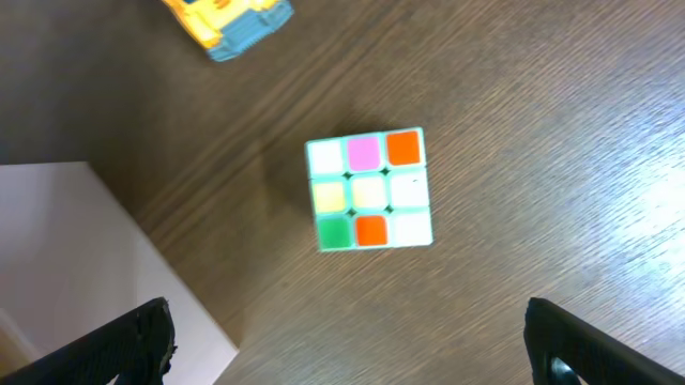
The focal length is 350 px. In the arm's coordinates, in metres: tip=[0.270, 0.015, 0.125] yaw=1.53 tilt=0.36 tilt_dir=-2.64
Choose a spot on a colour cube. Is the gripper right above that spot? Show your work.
Colour cube: at (367, 167)
Spot straight below the gripper: (369, 244)
Gap right in the image ~ -0.002 m
Gap up in the image ~ 0.038 m
Image right, in the arm's axes = (cos(yaw), sin(yaw)) = (cos(1.53), sin(1.53)) = (0.041, 0.999)
Image up, in the arm's axes = (-sin(yaw), cos(yaw)) = (-0.999, 0.041)
Move = gap right * image right + gap up * image up = -0.002 * (0.041, 0.999) + 0.038 * (-0.999, 0.041) = (-0.038, 0.000) m
Goal = tip + move = (0.270, 0.015) + (-0.038, 0.000) = (0.232, 0.015) m
Length of the move = sqrt((-0.038)**2 + 0.000**2) = 0.038 m
Lined up (within 0.02 m)? 0.038 >= 0.02, so no
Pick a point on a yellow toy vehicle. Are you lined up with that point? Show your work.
Yellow toy vehicle: at (227, 25)
Spot straight below the gripper: (369, 244)
Gap right in the image ~ -0.080 m
Gap up in the image ~ 0.113 m
Image right, in the arm's axes = (cos(yaw), sin(yaw)) = (cos(1.53), sin(1.53)) = (0.041, 0.999)
Image up, in the arm's axes = (-sin(yaw), cos(yaw)) = (-0.999, 0.041)
Move = gap right * image right + gap up * image up = -0.080 * (0.041, 0.999) + 0.113 * (-0.999, 0.041) = (-0.116, -0.075) m
Goal = tip + move = (0.270, 0.015) + (-0.116, -0.075) = (0.154, -0.060) m
Length of the move = sqrt((-0.116)**2 + (-0.075)**2) = 0.138 m
Lined up (within 0.02 m)? 0.138 >= 0.02, so no
